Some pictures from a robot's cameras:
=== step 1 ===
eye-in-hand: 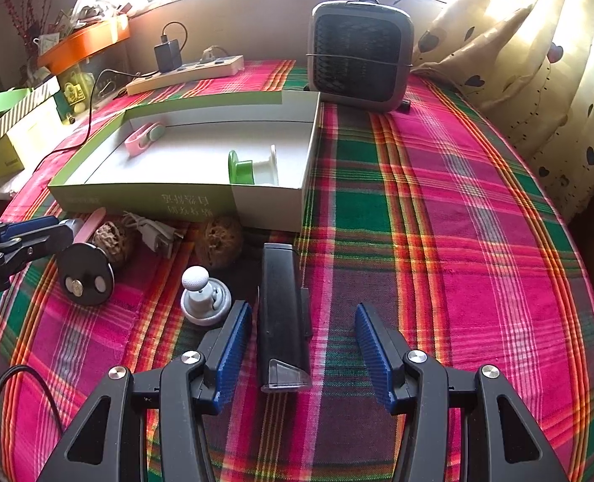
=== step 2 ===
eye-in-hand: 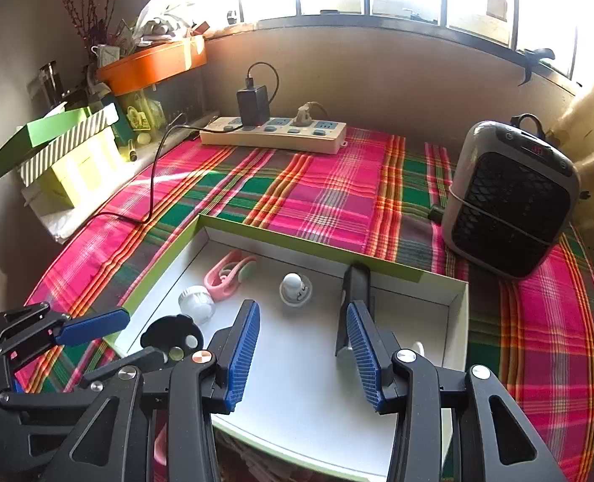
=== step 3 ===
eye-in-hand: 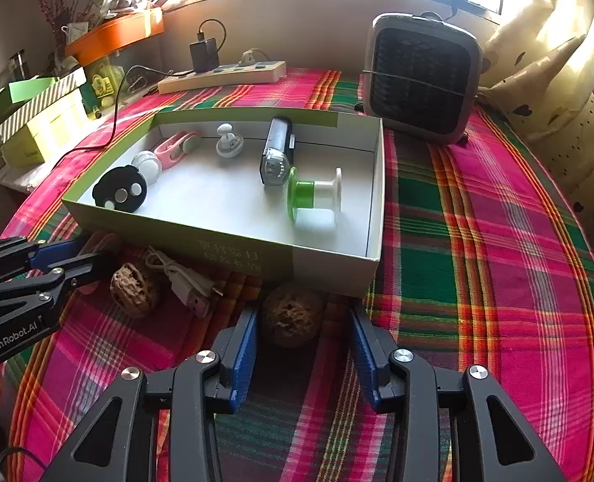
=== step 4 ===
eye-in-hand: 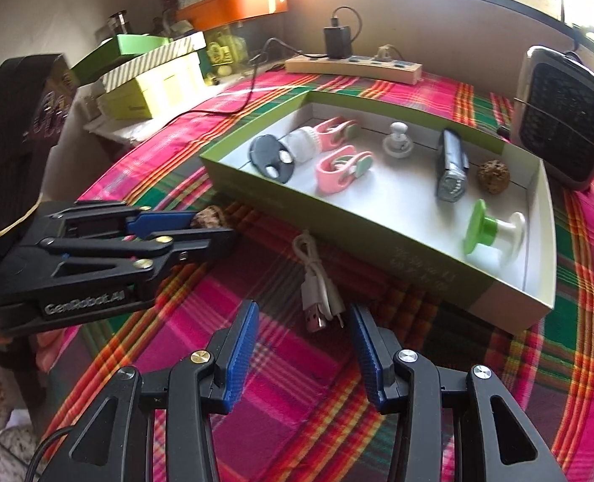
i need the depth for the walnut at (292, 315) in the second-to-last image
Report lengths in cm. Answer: 10.8 cm
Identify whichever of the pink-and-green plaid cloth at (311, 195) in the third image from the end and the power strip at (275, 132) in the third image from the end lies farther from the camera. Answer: The power strip
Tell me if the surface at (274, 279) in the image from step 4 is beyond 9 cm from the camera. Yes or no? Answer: Yes
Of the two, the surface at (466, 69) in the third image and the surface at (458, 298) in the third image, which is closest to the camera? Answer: The surface at (458, 298) in the third image
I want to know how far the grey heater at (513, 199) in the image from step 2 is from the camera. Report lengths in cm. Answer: 14.8 cm
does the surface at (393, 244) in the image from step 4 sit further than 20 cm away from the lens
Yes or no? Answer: No
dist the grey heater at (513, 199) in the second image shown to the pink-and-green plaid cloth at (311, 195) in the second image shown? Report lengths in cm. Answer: 21.1 cm
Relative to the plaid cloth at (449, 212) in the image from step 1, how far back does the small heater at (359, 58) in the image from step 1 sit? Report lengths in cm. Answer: 4.7 cm
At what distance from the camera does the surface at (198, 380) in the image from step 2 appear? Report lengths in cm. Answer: 6.6 cm
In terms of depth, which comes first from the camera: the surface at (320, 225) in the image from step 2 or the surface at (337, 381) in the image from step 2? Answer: The surface at (337, 381) in the image from step 2
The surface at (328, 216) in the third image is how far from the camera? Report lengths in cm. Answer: 16.7 cm
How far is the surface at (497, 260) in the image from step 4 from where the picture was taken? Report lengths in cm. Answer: 12.6 cm
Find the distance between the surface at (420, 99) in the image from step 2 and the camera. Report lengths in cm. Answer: 38.1 cm
